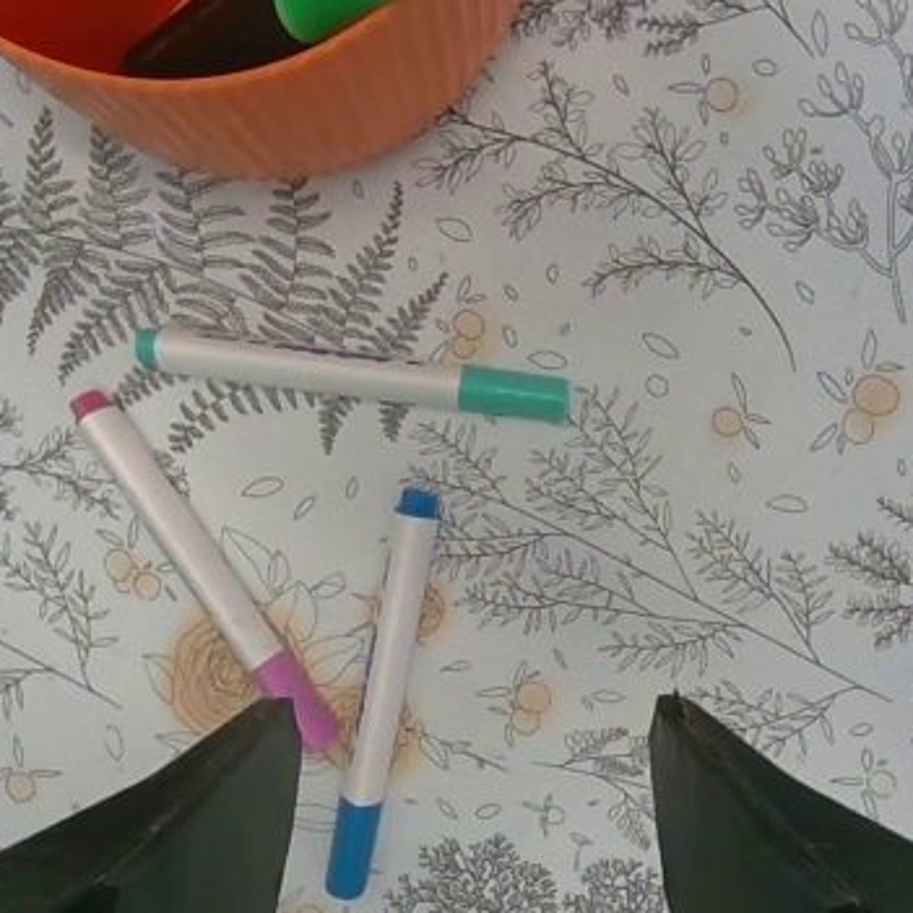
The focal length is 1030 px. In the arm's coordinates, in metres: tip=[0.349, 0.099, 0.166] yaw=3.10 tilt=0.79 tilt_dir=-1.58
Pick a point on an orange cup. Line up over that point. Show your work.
Orange cup: at (352, 113)
Going straight down, the gripper lands at: (500, 615)
Error right in the picture: about -0.031 m
Error up in the picture: about 0.120 m
Picture right, in the arm's axes = (cos(yaw), sin(yaw)) = (cos(3.10), sin(3.10)) = (-0.999, 0.042)
Picture up, in the arm's axes = (-sin(yaw), cos(yaw)) = (-0.042, -0.999)
Move = error right * picture right + error up * picture up = -0.031 * (-0.999, 0.042) + 0.120 * (-0.042, -0.999) = (0.026, -0.121) m
Goal = tip + move = (0.349, 0.099) + (0.026, -0.121) = (0.375, -0.022) m
Distance to move = sqrt(0.026^2 + (-0.121)^2) = 0.124 m
Lined up to begin with (within 0.02 m)? 0.124 >= 0.02, so no
